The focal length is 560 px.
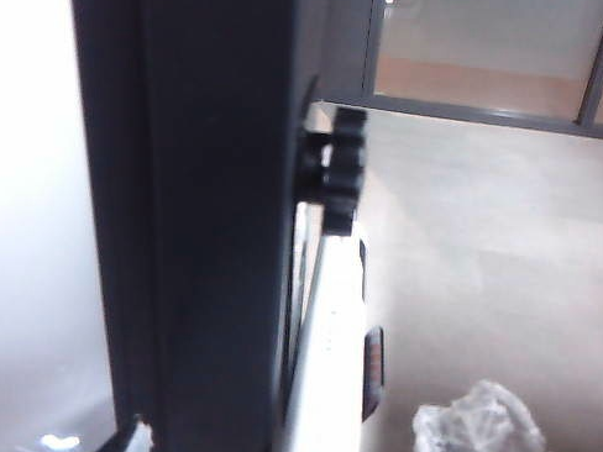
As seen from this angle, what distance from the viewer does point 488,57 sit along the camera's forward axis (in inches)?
92.05

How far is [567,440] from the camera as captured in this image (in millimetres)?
1122

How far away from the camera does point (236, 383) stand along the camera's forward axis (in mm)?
117

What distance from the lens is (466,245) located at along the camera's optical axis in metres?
1.708

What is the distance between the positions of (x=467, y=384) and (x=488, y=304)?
1.001 feet

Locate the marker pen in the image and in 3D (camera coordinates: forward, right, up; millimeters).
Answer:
(325, 379), at (116, 5, -31)

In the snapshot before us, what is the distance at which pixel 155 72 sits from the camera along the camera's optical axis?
8.8 cm

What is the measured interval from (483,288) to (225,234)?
153.0cm

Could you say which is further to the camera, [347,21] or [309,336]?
[347,21]

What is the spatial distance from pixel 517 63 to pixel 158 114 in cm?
252.8

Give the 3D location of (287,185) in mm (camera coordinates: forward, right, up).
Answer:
(94, -2, 7)

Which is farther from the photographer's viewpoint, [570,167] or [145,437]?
[570,167]

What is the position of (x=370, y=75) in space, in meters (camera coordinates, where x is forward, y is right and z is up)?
(2.437, 0.301, 0.661)

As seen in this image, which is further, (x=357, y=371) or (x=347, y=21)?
(x=347, y=21)

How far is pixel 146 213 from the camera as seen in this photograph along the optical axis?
0.101 metres

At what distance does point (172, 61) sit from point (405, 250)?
5.318 ft

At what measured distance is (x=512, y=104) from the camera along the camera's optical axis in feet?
7.966

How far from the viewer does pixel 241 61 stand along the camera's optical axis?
0.085 m
